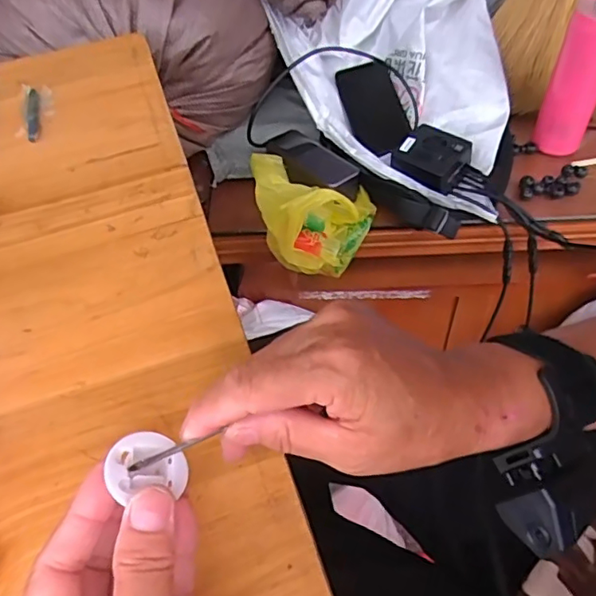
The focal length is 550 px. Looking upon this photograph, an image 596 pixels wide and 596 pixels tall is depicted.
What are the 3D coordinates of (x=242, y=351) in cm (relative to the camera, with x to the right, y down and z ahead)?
(-3.4, 3.3, 33.3)

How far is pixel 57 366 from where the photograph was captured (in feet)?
1.100

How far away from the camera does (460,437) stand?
240mm

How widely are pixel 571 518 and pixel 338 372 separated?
0.136m

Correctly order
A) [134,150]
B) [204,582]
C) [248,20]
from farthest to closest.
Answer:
[248,20], [134,150], [204,582]

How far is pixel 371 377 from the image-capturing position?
22.1 cm

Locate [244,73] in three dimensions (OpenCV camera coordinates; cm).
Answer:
(-7.0, -29.4, 71.7)

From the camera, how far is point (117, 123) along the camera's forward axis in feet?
1.588

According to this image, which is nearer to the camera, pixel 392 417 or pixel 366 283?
pixel 392 417

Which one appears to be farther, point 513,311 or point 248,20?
point 513,311

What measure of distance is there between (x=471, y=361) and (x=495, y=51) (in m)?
0.656

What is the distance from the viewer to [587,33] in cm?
64.3

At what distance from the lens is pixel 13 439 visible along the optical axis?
30.9cm

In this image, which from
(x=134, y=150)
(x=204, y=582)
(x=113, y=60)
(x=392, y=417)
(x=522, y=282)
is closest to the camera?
(x=392, y=417)

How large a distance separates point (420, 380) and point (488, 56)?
678mm

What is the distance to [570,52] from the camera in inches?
26.38

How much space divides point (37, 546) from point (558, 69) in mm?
750

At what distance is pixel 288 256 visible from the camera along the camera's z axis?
615mm

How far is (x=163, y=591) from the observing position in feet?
0.632

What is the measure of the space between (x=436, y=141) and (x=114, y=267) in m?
0.466

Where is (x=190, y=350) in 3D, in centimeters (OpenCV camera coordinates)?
(-6.6, 3.2, 33.5)

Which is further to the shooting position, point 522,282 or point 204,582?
point 522,282
